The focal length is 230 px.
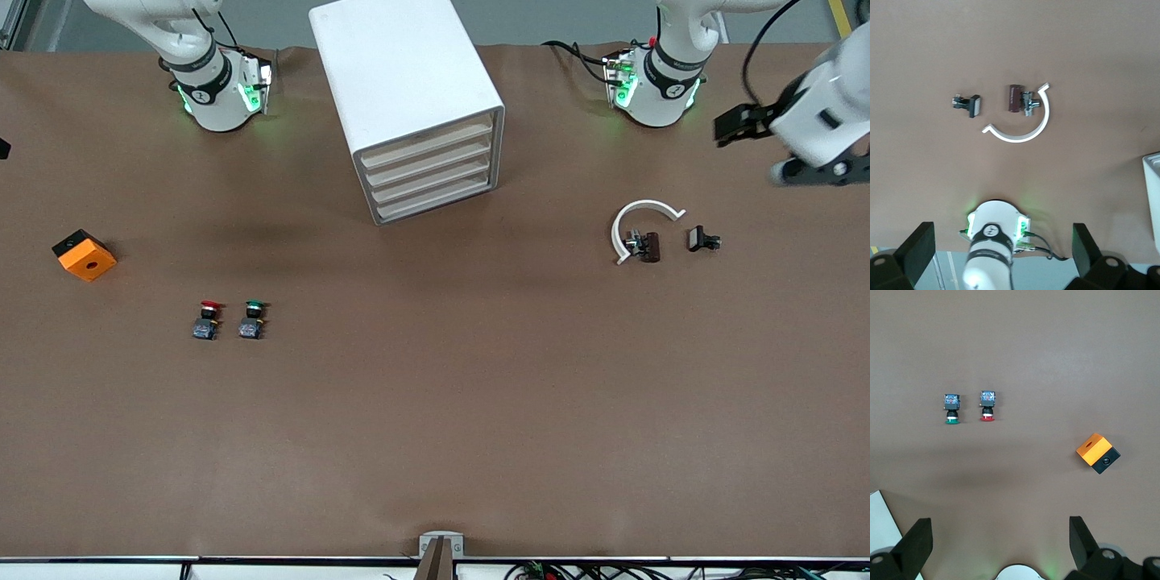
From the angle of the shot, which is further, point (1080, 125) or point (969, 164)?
point (969, 164)

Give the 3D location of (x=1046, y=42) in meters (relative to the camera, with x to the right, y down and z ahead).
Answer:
(0.067, -0.221, 0.504)

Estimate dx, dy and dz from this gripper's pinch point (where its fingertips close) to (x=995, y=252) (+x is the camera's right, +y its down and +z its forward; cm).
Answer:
(-4.1, 20.8, 42.1)

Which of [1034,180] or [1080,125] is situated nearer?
[1080,125]

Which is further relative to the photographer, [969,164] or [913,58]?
[969,164]

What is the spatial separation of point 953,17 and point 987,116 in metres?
0.231

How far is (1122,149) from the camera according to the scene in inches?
24.02

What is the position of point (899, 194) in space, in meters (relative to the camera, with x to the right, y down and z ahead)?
(-0.365, 0.156, 0.738)

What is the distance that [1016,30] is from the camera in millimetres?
498

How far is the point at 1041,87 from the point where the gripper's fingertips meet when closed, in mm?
426

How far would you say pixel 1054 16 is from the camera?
1.578ft

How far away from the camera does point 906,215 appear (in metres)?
0.781

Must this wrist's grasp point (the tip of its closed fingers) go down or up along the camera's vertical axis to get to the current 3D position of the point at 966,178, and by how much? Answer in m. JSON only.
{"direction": "down", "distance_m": 0.035}

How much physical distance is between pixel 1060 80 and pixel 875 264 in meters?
0.509

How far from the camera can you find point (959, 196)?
72.3 cm

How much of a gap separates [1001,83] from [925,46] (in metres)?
0.188

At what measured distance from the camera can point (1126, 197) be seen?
68.0 cm

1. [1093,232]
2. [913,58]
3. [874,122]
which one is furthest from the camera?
[1093,232]

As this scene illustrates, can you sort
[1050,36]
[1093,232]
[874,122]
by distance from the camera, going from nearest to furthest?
[1050,36] → [874,122] → [1093,232]

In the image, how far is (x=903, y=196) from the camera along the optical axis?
742 millimetres

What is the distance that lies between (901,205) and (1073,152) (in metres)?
0.572

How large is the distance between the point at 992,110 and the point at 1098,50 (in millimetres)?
278

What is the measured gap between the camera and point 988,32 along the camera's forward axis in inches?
19.83

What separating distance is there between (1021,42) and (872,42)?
0.336 m

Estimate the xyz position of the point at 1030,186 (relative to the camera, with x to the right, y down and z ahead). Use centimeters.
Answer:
(4.5, 12.2, 68.6)

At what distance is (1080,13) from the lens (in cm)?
47.4

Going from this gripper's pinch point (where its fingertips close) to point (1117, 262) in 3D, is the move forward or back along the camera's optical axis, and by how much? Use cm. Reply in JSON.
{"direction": "back", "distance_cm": 6.1}
